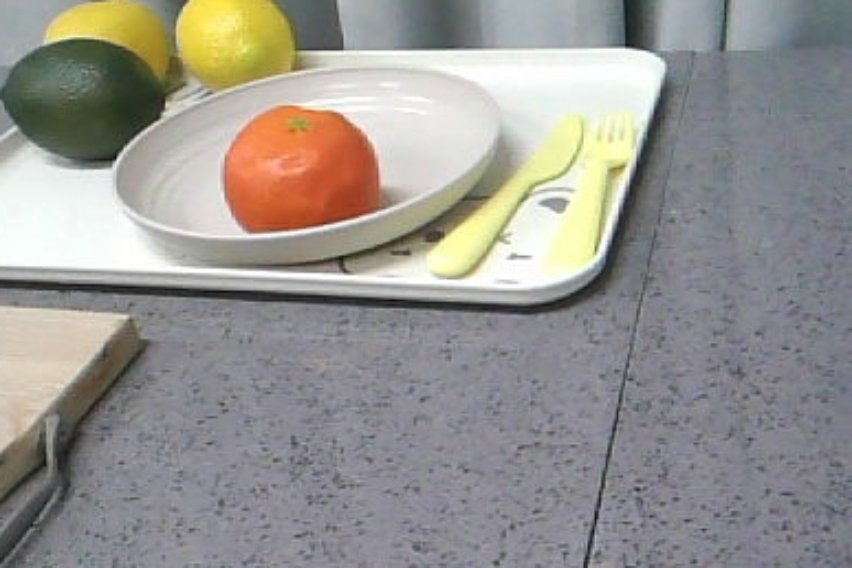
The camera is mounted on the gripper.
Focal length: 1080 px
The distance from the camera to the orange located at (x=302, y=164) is 48.1 centimetres.
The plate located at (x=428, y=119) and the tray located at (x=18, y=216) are 22.8 centimetres apart.
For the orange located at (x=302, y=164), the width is 6.9 centimetres.
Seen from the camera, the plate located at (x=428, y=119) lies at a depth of 61.9 centimetres.
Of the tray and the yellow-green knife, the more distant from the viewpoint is the tray.
